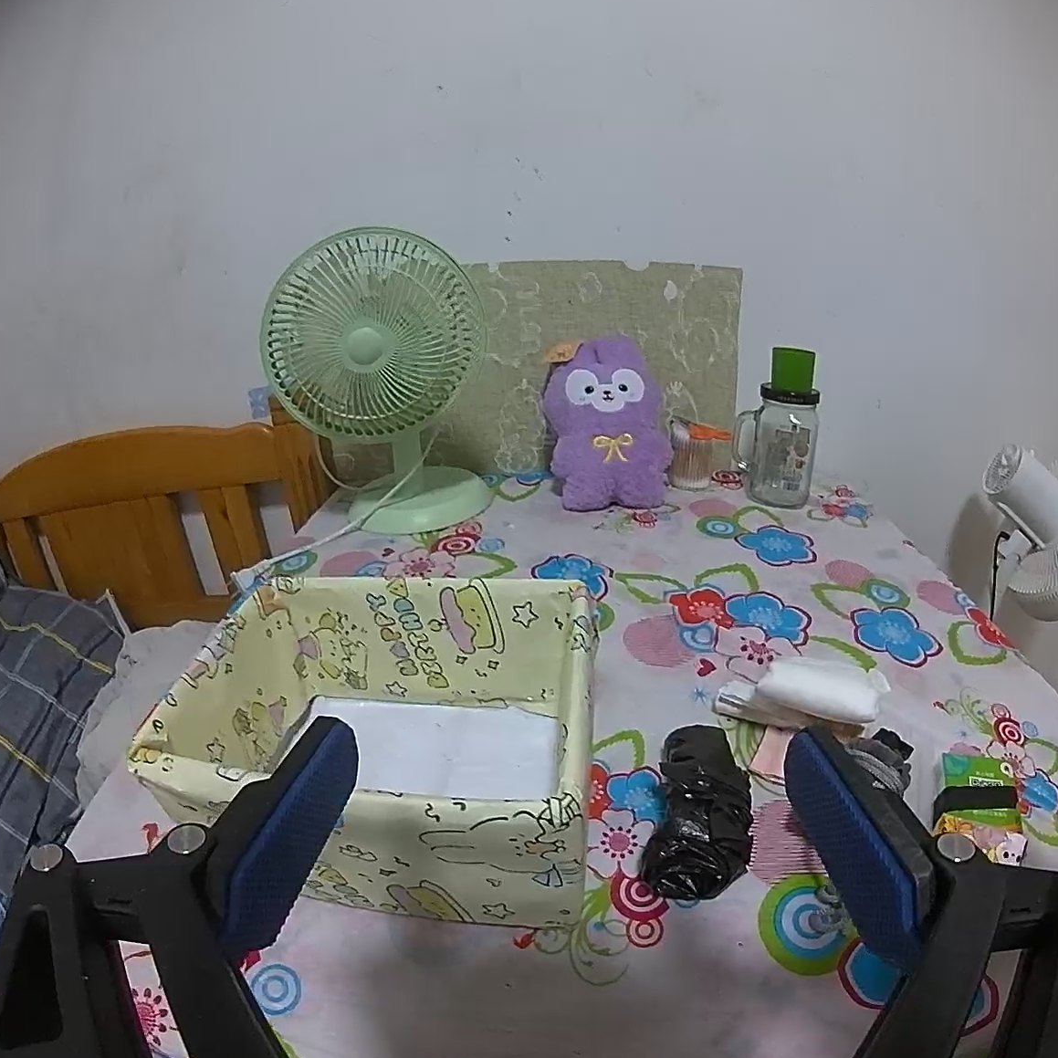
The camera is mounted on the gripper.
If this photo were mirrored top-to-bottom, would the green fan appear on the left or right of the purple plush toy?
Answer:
left
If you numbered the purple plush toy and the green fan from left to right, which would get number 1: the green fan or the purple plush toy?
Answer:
the green fan
